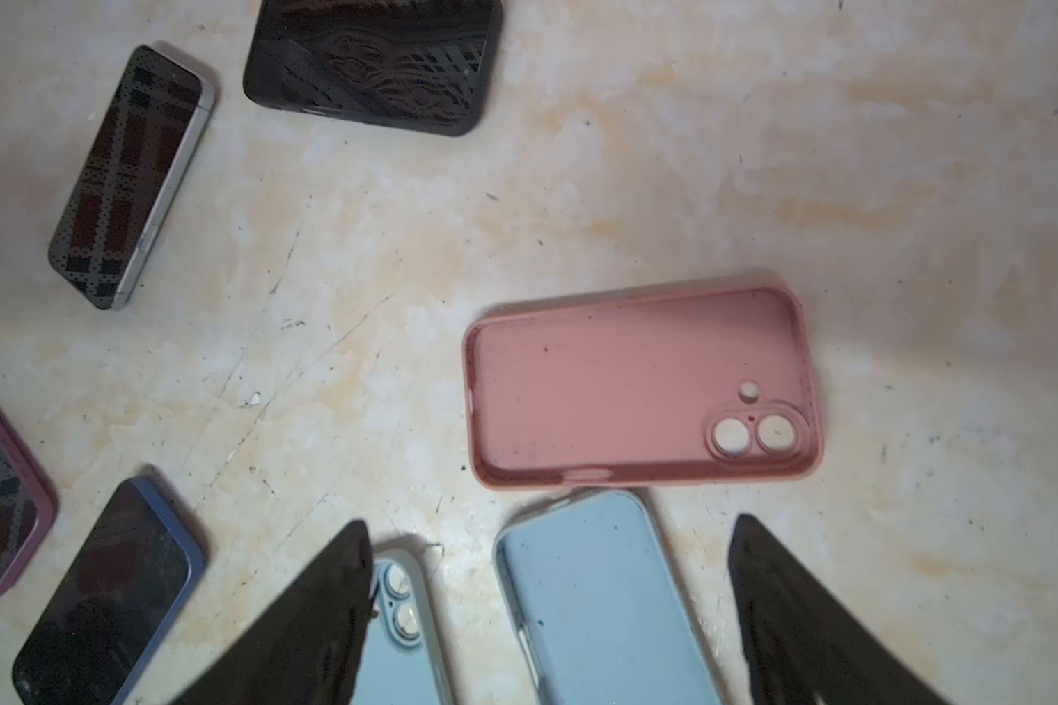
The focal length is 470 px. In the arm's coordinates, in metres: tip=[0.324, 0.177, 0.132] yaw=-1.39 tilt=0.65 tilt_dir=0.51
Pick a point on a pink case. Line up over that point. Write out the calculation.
Pink case: pixel (636, 382)
Going straight down, the gripper lands at: (604, 444)
Offset right in the picture ≈ 0.015 m
Offset up in the picture ≈ 0.025 m
Picture right, in the arm's axes = (cos(yaw), sin(yaw)) = (cos(-1.39), sin(-1.39)) = (0.180, -0.984)
Picture up, in the arm's axes = (-sin(yaw), cos(yaw)) = (0.984, 0.180)
Move = offset right * picture right + offset up * picture up = 0.015 * (0.180, -0.984) + 0.025 * (0.984, 0.180) = (0.027, -0.010) m
Goal = tip + move = (0.324, 0.177) + (0.027, -0.010) = (0.351, 0.167) m
Length of the move = sqrt(0.027^2 + (-0.010)^2) = 0.029 m
Lined up to begin with (within 0.02 m)? 0.029 >= 0.02, so no
